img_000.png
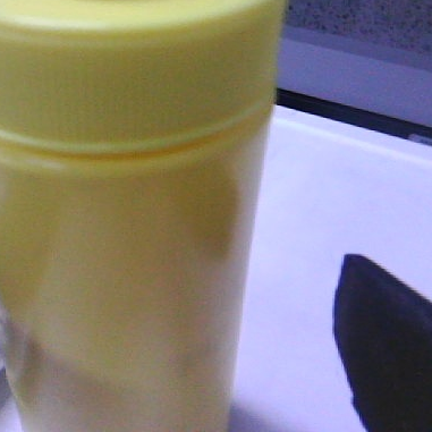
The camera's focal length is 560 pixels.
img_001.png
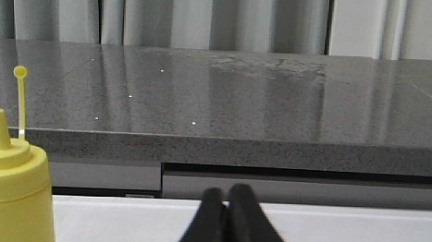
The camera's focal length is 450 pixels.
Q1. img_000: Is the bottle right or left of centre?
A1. left

